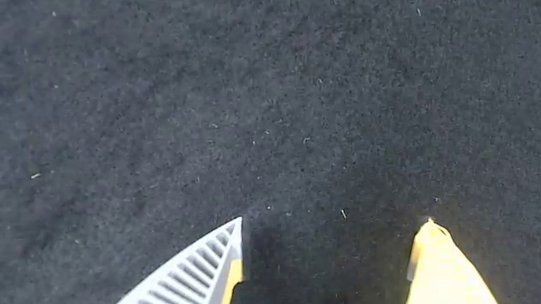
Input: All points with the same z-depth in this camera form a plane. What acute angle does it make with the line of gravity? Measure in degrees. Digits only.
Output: 74
